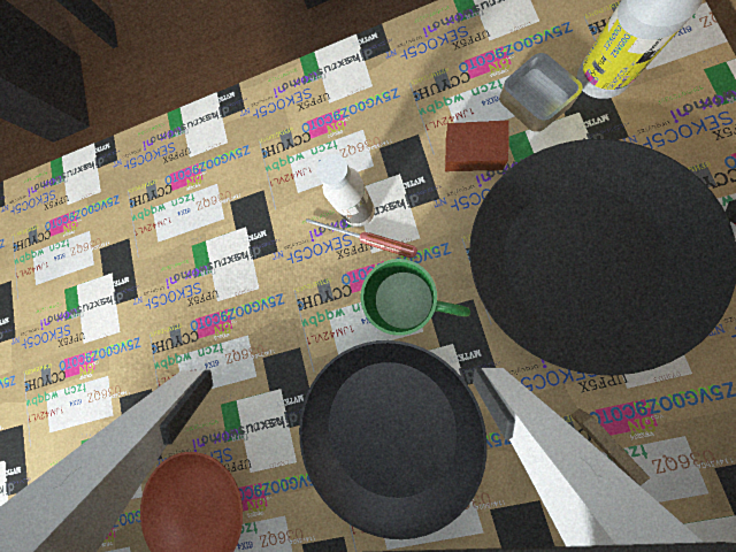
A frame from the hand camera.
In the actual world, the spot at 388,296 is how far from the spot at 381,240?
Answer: ~6.9 cm
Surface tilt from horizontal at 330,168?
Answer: ~0 deg
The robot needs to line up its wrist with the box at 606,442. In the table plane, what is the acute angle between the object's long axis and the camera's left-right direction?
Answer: ~50 deg
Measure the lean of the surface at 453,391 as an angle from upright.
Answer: ~50 deg
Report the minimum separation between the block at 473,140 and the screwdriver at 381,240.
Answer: ~10.4 cm
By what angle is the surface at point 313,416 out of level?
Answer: ~43 deg
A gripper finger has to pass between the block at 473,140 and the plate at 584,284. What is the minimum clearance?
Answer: ~1.1 cm
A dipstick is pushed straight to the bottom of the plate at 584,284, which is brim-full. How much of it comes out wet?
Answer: ~2.8 cm
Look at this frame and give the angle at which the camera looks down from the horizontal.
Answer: ~78 deg
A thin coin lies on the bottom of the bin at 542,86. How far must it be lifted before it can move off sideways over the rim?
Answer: ~2.0 cm
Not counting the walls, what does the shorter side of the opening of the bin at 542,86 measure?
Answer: ~5.4 cm
